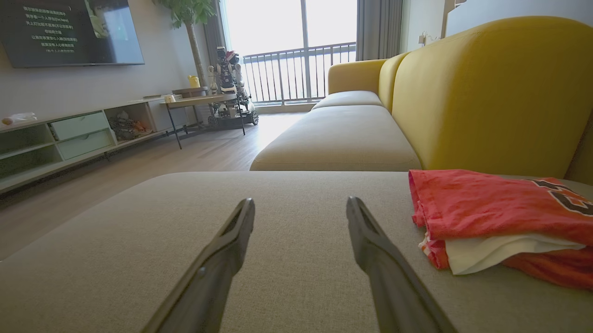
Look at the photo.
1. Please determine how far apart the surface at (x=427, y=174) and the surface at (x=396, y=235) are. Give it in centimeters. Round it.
I'd say 11 centimeters.
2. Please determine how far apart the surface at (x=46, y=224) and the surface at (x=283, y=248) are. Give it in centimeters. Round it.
I'd say 173 centimeters.
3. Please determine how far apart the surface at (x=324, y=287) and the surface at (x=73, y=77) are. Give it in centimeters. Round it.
I'd say 293 centimeters.
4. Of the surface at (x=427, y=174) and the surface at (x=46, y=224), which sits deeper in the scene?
the surface at (x=46, y=224)
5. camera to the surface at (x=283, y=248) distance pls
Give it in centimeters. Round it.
Estimated at 30 centimeters.
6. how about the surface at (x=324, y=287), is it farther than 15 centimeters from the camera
yes
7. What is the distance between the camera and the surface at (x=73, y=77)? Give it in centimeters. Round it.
Approximately 200 centimeters.
